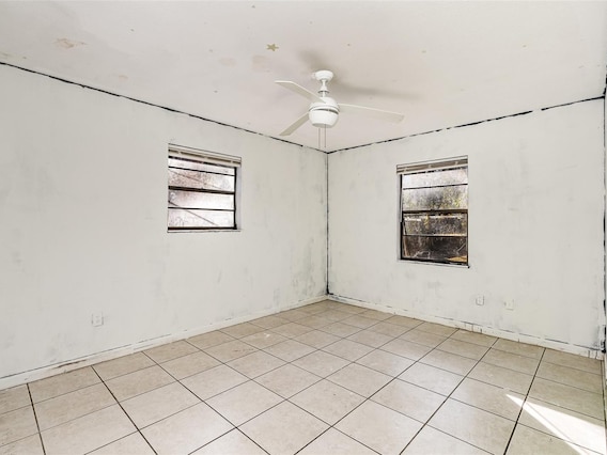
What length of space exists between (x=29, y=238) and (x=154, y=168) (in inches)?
49.3

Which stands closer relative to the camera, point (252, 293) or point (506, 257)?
point (506, 257)

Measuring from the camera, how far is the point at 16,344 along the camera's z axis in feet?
8.58

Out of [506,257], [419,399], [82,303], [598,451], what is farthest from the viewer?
[506,257]

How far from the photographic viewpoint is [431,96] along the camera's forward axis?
312 centimetres

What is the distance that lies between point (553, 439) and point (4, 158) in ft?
14.3

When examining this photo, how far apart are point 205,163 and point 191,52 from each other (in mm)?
1727

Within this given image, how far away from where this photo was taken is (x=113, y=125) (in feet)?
10.3

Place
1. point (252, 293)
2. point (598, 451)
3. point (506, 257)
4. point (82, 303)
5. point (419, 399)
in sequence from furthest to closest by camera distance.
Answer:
point (252, 293) > point (506, 257) > point (82, 303) > point (419, 399) > point (598, 451)

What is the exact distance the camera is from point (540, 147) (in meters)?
3.40

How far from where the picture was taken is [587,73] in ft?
8.58

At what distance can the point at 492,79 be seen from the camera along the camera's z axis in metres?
2.75

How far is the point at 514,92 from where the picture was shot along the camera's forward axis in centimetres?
299

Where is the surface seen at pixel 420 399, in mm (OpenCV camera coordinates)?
(871, 1283, 2360)

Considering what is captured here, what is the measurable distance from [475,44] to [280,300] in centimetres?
379

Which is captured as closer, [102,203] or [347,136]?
[102,203]

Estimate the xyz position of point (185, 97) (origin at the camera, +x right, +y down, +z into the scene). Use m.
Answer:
(-1.19, -1.31, 3.22)

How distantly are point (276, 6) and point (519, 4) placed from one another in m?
1.41

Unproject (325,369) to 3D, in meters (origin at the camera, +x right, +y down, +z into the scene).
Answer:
(0.20, 1.28, 2.87)

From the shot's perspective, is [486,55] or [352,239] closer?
[486,55]

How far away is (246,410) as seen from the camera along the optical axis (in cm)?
223

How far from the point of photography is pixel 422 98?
10.4ft

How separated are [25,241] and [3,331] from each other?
0.72 metres
